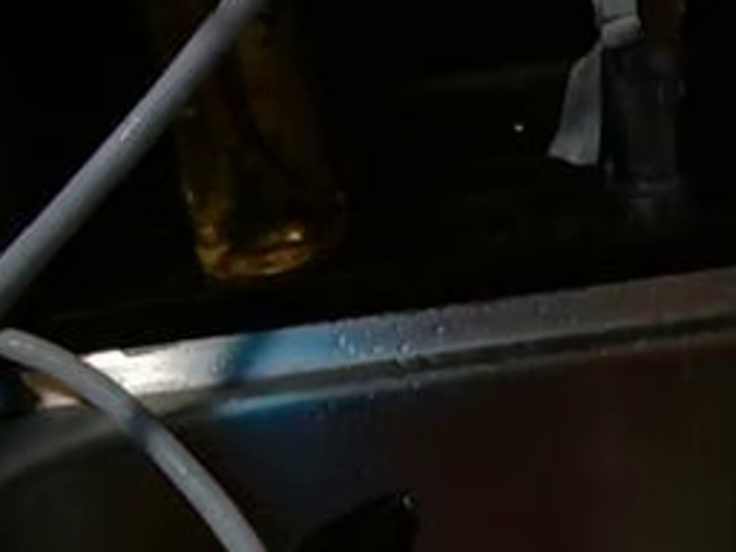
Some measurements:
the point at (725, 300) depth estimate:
16.5 in.
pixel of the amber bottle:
(260, 179)
